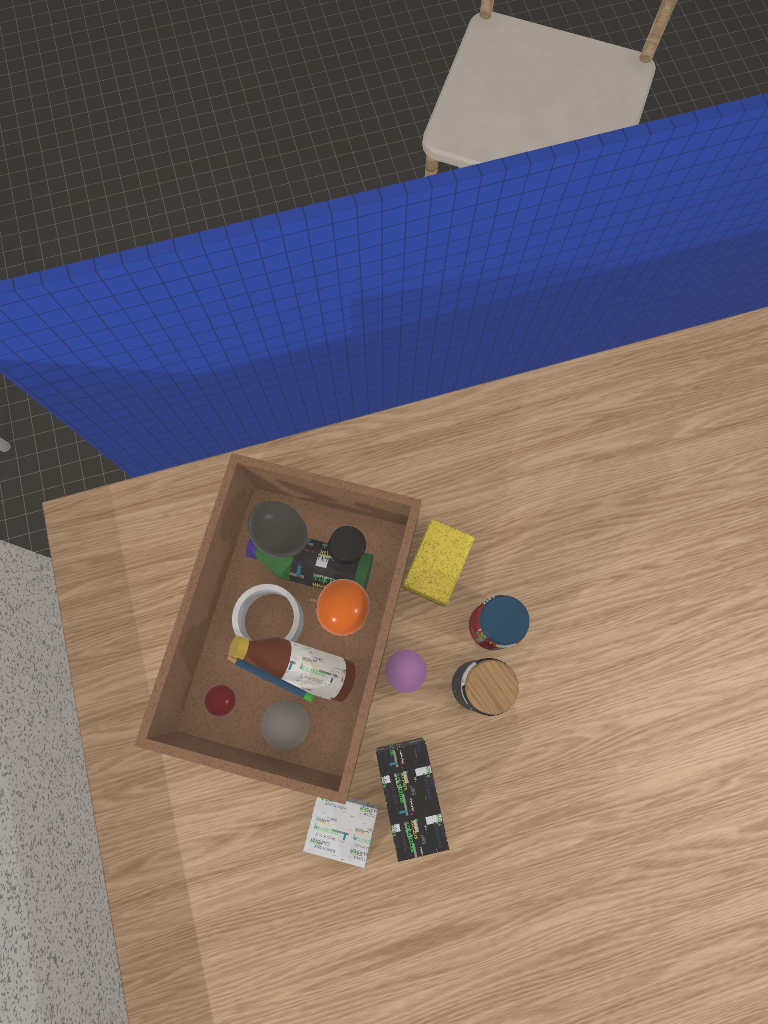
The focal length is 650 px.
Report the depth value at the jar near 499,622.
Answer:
82.7 cm.
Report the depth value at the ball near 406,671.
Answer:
85.8 cm.
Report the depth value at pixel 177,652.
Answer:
81.4 cm.
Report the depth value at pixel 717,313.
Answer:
156.0 cm.
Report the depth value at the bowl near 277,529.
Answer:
89.3 cm.
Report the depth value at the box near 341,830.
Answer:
83.7 cm.
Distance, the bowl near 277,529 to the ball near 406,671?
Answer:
25.8 cm.
